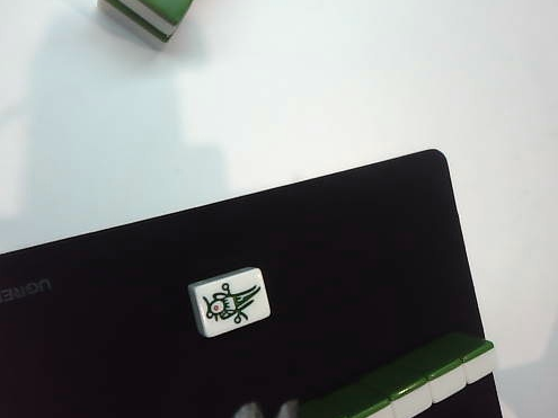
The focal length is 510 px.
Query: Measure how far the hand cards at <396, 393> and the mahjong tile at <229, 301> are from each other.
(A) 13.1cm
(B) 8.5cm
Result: (A)
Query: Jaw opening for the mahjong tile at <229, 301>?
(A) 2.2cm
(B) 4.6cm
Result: (B)
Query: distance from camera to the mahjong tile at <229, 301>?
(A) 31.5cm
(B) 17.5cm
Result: (A)
